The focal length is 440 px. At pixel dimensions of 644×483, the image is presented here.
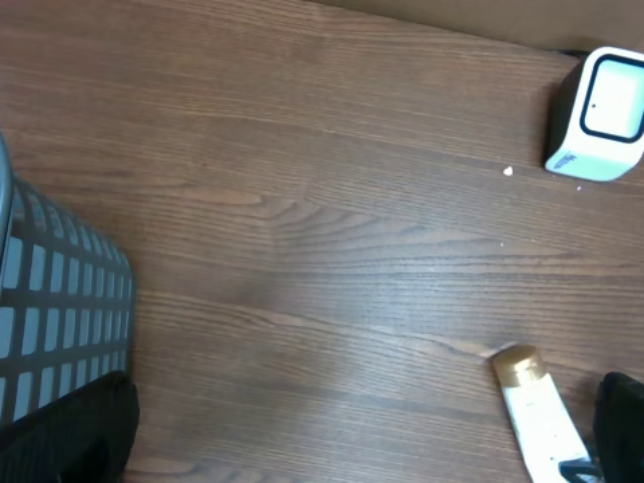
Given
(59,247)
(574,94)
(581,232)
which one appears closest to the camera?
(59,247)

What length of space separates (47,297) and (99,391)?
22.7 centimetres

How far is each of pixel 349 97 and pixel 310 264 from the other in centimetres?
20.5

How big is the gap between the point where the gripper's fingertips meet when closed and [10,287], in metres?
0.220

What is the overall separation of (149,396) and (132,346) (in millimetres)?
54

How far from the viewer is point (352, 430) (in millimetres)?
453

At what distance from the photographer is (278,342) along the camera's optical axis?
1.538 feet

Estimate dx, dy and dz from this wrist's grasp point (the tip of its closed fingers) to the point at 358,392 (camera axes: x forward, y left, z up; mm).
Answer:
(364, -33, -126)

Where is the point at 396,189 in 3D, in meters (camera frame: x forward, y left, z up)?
(0.497, -0.086, 0.059)

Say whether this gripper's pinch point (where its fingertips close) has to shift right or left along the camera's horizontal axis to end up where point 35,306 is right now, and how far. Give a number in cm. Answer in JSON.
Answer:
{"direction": "left", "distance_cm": 17.1}

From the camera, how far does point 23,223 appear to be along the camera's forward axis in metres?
0.248

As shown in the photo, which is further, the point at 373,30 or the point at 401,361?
the point at 373,30

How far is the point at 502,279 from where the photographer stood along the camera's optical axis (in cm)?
47.8

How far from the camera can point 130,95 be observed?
51.7 cm

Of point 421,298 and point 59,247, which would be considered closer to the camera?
point 59,247

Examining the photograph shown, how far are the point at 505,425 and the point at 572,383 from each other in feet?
0.297

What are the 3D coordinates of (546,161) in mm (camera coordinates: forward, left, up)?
(486, -262, 93)

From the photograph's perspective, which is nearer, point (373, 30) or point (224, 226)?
point (224, 226)

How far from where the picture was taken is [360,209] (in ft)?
1.617

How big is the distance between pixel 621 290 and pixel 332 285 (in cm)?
33.7

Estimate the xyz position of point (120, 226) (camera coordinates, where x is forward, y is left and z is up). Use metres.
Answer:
(0.491, 0.217, 0.017)

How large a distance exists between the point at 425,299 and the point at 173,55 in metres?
0.407

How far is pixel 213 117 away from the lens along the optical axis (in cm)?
51.2

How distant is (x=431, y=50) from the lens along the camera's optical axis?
52.7 centimetres

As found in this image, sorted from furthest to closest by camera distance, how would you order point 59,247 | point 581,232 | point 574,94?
point 581,232, point 574,94, point 59,247

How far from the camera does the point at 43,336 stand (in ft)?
0.898

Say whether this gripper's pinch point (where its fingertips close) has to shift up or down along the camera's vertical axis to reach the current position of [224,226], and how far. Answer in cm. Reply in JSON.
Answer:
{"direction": "up", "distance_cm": 5.1}
